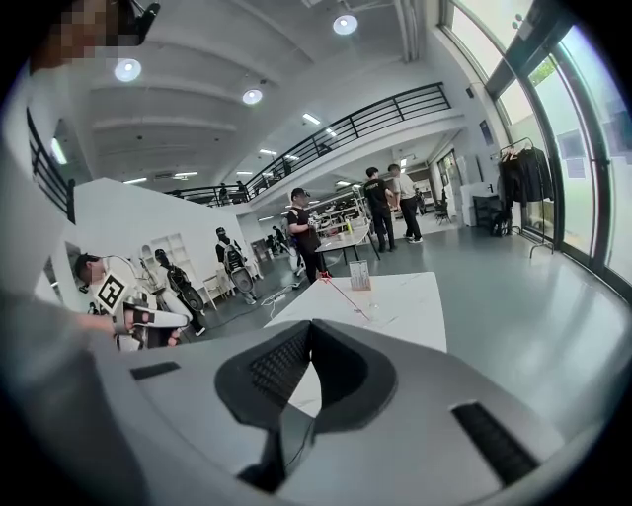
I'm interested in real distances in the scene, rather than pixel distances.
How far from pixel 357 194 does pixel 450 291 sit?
11.428 ft

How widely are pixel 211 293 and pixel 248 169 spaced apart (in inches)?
203.81

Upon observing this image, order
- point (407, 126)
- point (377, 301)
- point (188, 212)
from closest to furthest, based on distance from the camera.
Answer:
point (377, 301) → point (407, 126) → point (188, 212)

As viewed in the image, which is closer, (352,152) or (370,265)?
(370,265)

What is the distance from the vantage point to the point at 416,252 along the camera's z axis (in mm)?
2654

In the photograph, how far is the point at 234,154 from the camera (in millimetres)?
5052

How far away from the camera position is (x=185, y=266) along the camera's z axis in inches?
108.72

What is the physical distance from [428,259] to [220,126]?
7.341 metres

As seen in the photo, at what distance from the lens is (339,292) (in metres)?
0.781

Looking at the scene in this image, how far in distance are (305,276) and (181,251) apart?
9.684 feet

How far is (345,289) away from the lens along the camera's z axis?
79.0 centimetres

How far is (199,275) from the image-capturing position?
9.872 feet

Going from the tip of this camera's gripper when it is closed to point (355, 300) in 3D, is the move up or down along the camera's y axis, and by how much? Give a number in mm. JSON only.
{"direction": "down", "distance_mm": 189}

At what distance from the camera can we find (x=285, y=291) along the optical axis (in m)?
2.821

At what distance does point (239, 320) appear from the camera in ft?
7.316

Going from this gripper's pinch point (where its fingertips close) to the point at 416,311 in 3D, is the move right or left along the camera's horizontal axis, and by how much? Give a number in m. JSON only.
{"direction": "right", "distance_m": 0.365}

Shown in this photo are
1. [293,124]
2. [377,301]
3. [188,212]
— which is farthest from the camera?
[293,124]

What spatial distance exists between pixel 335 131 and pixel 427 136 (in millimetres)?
2472

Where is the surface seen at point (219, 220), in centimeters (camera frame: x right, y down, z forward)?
(-272.7, -78.9, 381.2)

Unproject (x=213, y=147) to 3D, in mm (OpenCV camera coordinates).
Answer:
(-4070, -4047, 4635)

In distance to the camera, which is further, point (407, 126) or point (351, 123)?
point (351, 123)

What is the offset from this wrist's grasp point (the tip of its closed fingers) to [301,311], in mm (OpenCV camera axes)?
(-60, 261, 600)

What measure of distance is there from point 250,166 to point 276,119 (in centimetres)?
225.4

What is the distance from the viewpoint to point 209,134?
4100 millimetres

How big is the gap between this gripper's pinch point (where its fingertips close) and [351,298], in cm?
62.8

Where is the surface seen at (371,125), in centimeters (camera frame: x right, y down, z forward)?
(147.8, -322.6, 310.6)

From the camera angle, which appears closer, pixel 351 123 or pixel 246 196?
pixel 351 123
